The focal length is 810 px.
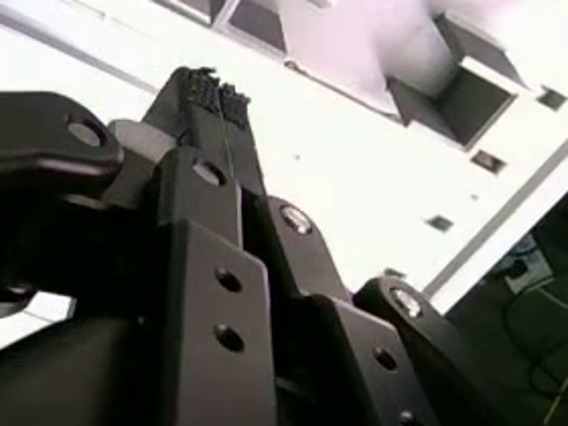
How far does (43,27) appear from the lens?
1.158 feet

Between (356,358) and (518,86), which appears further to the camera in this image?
(518,86)

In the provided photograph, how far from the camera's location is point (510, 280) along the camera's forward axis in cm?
152.8

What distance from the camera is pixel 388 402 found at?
0.326 ft

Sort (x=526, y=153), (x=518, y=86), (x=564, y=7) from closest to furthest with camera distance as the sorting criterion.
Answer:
(x=518, y=86)
(x=564, y=7)
(x=526, y=153)

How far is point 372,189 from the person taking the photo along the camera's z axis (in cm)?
42.3

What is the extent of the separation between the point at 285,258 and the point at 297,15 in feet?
0.816

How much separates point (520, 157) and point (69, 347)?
364 mm

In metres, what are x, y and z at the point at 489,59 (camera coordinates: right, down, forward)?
(0.081, -0.061, 0.350)

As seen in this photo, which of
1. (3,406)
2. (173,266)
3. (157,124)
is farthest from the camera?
(157,124)

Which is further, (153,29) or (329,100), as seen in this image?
(329,100)

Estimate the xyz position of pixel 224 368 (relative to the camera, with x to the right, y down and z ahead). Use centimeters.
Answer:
(-0.6, 1.7, 8.6)

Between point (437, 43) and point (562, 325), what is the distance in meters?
1.351

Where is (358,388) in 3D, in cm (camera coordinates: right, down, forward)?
(0.9, 2.1, 10.0)

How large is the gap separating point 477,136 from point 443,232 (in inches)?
3.72

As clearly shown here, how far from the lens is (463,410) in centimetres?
12.0

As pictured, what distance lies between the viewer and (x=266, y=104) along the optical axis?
15.31 inches

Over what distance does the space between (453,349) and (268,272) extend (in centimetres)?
3.1

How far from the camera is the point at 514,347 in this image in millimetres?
1639

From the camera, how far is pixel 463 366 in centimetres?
12.7

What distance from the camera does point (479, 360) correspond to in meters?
0.133

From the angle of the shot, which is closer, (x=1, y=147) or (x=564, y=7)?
(x=1, y=147)
